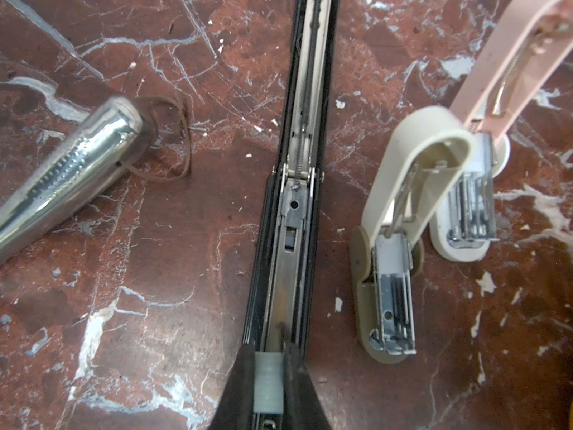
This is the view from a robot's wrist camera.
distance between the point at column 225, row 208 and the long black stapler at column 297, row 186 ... 4.9 centimeters
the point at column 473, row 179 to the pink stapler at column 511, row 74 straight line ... 4.4 centimeters
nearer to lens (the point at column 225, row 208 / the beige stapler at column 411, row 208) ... the beige stapler at column 411, row 208
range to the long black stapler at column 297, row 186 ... 11.9 centimeters
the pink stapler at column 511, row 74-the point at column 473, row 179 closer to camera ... the pink stapler at column 511, row 74
